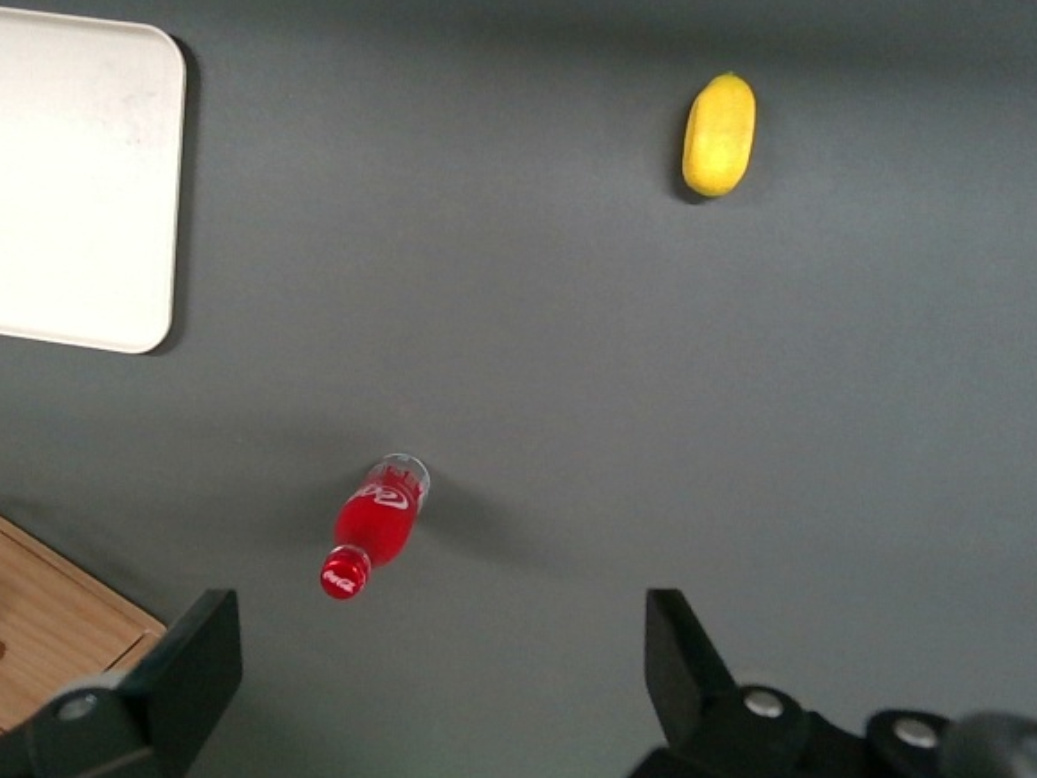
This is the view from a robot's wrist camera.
Would the part of the cabinet @ [22, 644] be in the half of this photo touching the neighbouring image if the neighbour went on the right? -> no
If the arm must grab whichever item is horizontally nearer the right edge of the image, which does it take, the yellow fruit @ [717, 131] or the red bottle @ [377, 522]? -> the yellow fruit
